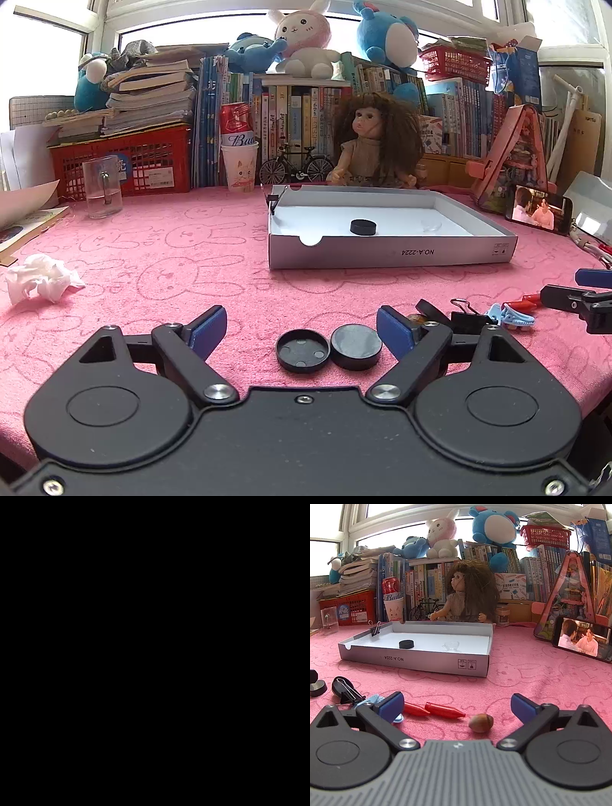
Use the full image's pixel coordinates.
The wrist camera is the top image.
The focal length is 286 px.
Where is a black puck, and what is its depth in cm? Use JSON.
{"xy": [362, 228], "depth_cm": 35.5}
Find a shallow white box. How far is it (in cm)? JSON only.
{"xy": [389, 253], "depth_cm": 27.1}
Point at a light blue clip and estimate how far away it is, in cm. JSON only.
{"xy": [510, 316], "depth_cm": 18.1}
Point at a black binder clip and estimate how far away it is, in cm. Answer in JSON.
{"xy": [468, 320], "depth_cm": 16.8}
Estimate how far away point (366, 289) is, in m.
0.246
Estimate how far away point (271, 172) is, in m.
0.627
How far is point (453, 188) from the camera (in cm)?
66.0
